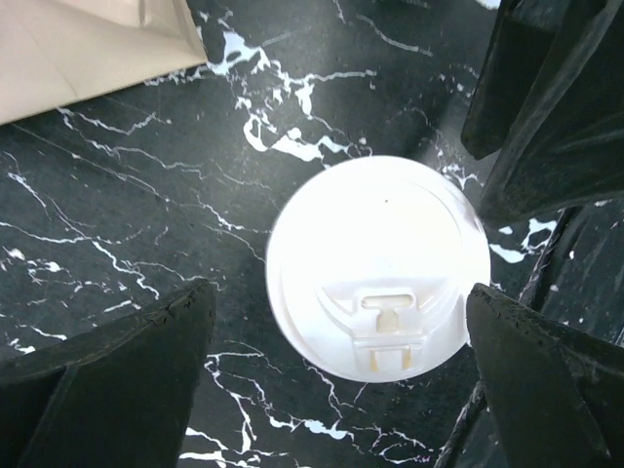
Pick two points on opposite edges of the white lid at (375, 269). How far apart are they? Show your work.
Actual span ≈ 8.5 cm
Edge pixels: (336, 375), (416, 162)
Span in the image = √((416 - 336)² + (375 - 162)²) = 228 px
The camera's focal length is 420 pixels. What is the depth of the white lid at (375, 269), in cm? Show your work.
Depth = focal length · actual span / span in the image = 420 · 8.5 / 228 = 15.7 cm
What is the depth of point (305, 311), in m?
0.154
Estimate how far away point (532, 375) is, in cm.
9.5
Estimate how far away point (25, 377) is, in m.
0.062
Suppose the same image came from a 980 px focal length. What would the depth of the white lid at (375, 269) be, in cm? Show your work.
Depth = focal length · actual span / span in the image = 980 · 8.5 / 228 = 36.5 cm
